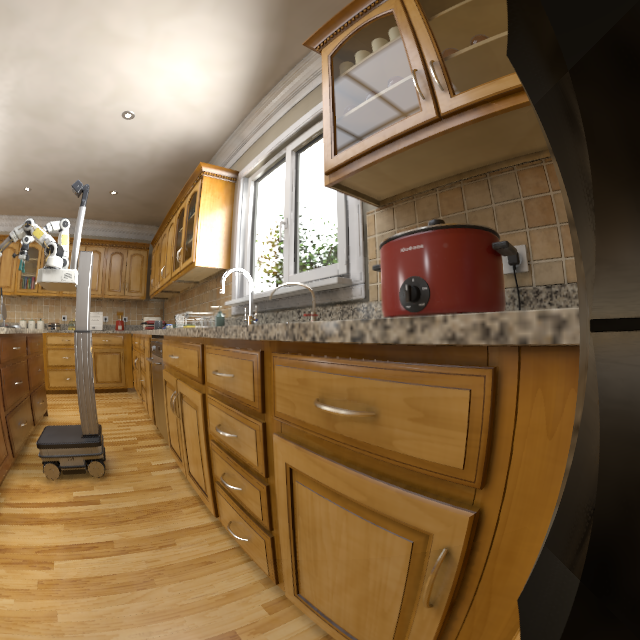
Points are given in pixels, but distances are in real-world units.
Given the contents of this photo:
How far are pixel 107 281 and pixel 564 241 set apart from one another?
16.765 feet

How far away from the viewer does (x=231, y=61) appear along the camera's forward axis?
1.49 meters

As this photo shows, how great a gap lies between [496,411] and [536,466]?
8.7 centimetres

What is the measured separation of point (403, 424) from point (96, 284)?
4.91m

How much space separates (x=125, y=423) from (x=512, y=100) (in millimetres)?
3432

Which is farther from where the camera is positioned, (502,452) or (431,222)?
(431,222)

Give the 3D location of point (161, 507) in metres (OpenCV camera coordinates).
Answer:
(-0.805, 0.952, 1.205)

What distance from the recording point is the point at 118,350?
3731 millimetres

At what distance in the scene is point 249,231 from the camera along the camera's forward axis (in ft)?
7.59

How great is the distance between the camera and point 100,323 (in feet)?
11.89

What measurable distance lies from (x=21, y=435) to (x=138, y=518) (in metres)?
1.23

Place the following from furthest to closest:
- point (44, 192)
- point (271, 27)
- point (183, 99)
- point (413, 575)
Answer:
point (44, 192), point (183, 99), point (271, 27), point (413, 575)

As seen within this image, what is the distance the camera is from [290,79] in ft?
5.55

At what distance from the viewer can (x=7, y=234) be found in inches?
114.51

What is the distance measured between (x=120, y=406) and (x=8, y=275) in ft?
9.11

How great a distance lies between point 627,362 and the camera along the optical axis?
0.09 metres

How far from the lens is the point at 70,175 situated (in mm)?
2451

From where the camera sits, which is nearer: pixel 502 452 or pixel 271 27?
pixel 502 452

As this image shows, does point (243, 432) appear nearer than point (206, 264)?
Yes

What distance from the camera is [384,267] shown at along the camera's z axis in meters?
0.66

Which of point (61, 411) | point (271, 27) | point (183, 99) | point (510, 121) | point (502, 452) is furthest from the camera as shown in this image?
point (61, 411)

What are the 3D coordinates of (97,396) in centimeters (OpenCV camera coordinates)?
(-307.8, 105.8, 336.3)

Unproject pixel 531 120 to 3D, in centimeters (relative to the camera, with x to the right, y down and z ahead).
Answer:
(56.6, -53.4, 55.6)
